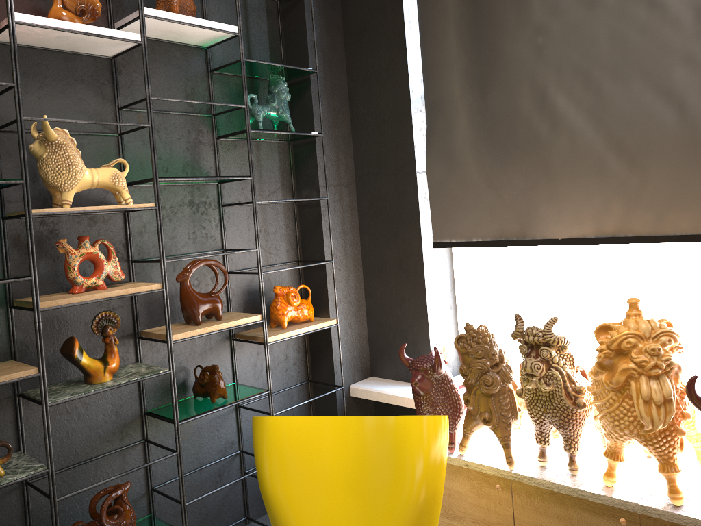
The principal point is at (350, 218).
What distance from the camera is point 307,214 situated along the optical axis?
3.36m

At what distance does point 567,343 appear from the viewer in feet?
6.82

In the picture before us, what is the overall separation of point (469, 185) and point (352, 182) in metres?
0.76

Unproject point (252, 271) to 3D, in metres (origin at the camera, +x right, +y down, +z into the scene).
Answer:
(-0.51, 0.27, 3.15)

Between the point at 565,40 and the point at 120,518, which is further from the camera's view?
the point at 565,40

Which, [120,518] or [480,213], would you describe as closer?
[120,518]

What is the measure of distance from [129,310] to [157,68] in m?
1.11

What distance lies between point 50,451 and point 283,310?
1.22 m

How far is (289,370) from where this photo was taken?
10.8 ft

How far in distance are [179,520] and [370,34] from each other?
2.63m

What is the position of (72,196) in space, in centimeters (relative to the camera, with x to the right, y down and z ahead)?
(-104, -8, 227)

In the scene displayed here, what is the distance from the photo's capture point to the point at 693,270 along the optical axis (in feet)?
8.58

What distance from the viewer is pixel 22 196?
2.35 metres

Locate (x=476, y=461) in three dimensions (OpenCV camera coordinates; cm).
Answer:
(48, 93, 232)

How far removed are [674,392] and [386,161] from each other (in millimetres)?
1897

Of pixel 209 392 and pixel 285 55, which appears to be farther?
pixel 285 55

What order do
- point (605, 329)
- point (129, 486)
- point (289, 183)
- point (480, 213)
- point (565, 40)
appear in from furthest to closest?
point (289, 183)
point (480, 213)
point (565, 40)
point (129, 486)
point (605, 329)

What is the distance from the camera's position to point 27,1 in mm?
2398

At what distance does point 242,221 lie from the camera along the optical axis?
312 cm

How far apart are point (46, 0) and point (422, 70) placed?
1829 mm

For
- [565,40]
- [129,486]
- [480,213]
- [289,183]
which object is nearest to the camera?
[129,486]

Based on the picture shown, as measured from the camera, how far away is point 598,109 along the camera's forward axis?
255 centimetres

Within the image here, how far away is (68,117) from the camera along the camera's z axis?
2.49m
